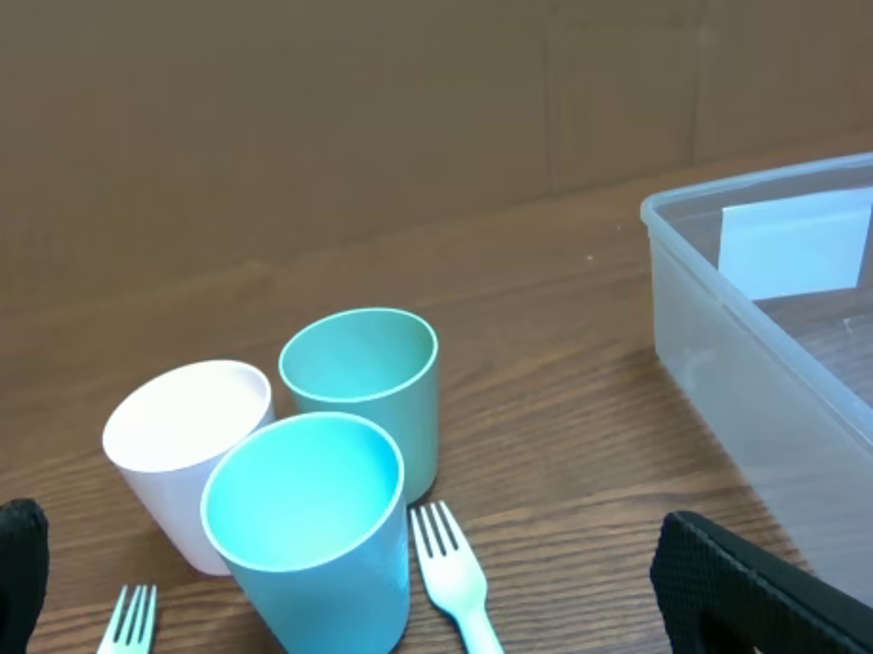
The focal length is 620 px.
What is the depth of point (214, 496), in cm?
23.0
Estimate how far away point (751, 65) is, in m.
0.571
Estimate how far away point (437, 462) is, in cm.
32.3
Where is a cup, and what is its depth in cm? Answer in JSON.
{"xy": [183, 418], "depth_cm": 30.2}
